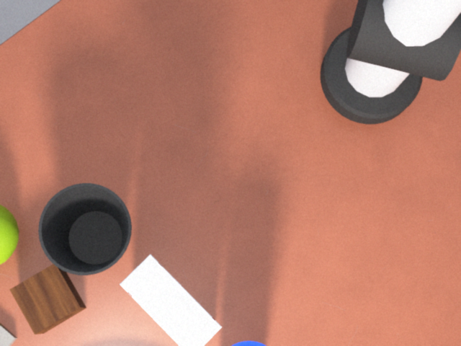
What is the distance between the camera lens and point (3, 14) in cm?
156.5

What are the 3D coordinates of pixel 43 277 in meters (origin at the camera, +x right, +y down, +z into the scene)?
(-0.191, 0.107, 0.829)

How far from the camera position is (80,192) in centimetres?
82.3

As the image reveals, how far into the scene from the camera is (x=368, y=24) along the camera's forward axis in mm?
732

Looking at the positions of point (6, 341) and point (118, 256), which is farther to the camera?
point (6, 341)

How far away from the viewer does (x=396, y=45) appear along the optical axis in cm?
74.0

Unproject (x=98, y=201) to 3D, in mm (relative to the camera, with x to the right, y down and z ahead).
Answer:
(-140, 30, 855)

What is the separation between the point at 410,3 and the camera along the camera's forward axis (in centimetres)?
67.4

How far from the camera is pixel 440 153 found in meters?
0.928

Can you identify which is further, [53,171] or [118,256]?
[53,171]

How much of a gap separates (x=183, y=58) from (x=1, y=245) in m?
0.293

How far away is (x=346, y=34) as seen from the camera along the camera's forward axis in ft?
2.987

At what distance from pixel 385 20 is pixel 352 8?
9.12 inches

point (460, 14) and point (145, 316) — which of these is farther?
point (145, 316)

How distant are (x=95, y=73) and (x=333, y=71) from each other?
26.9cm

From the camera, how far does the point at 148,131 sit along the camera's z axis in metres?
0.916

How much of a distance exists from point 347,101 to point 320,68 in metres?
0.061
